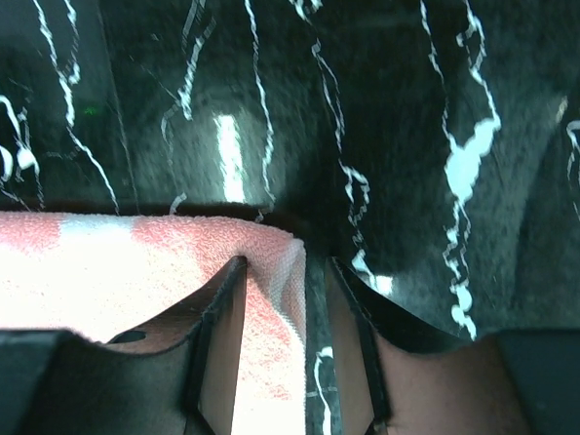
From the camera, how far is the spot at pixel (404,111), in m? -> Its depth is about 0.126 m.
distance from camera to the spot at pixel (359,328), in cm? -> The camera is 8.1 cm from the spot at pixel (359,328).
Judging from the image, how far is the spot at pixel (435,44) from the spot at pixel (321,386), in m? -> About 0.148 m apart.
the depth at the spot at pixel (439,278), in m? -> Maybe 0.146 m.
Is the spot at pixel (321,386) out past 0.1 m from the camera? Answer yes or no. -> yes
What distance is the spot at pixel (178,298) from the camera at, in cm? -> The spot at pixel (178,298) sits about 16.4 cm away.
